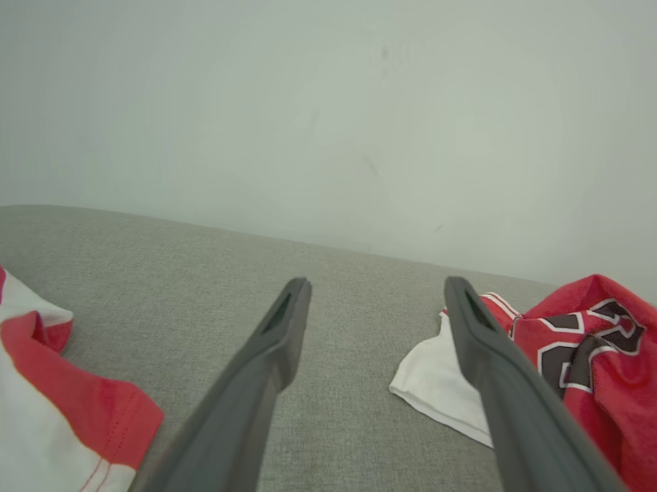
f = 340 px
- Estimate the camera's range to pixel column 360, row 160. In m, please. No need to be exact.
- About 0.54 m.
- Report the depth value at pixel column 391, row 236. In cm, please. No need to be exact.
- About 61 cm.
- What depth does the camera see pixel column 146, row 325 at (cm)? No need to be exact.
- About 24 cm.
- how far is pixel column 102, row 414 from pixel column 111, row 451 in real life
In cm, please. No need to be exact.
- About 2 cm.
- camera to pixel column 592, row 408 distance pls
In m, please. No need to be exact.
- About 0.16 m.
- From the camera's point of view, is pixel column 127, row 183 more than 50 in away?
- No.
